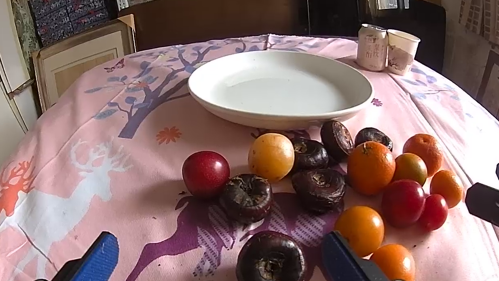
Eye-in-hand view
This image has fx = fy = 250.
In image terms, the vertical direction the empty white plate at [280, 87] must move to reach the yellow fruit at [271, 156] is down.
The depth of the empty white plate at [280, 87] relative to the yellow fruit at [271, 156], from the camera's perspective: farther.
